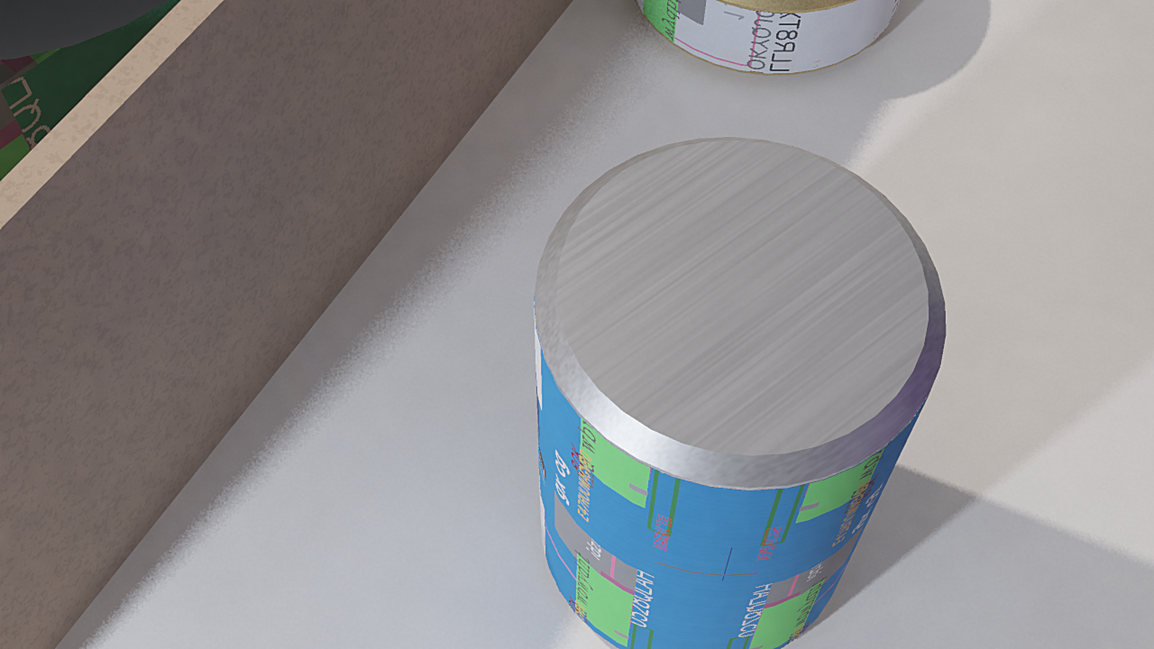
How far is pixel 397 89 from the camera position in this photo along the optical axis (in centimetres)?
35.3

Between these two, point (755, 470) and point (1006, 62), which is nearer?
point (755, 470)

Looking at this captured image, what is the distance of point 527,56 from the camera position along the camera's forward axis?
420mm

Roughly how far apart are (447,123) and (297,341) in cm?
7.4

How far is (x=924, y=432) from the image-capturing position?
1.172 ft

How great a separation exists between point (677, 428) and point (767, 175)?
0.184ft

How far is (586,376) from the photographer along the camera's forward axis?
0.24 metres

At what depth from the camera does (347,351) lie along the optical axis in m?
0.37

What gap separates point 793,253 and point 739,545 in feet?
0.18

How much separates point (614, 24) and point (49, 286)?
21.6 cm

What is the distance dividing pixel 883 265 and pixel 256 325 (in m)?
0.16

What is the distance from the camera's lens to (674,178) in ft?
0.86

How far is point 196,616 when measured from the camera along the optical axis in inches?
13.01

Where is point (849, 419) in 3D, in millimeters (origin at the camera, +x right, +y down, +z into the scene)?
(46, 16, 236)

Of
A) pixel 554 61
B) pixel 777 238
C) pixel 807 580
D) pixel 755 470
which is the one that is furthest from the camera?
pixel 554 61

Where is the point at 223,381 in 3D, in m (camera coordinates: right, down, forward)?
(-0.086, 0.014, 0.341)

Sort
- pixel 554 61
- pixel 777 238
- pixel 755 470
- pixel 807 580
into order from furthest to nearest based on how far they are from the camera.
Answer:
pixel 554 61, pixel 807 580, pixel 777 238, pixel 755 470

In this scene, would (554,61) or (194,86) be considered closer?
(194,86)

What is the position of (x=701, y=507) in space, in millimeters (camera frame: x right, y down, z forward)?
(22, 32, 242)

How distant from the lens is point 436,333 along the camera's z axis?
0.37 m

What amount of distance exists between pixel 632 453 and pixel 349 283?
6.39 inches

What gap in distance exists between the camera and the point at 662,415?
236 mm

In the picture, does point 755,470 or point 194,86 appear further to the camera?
point 194,86
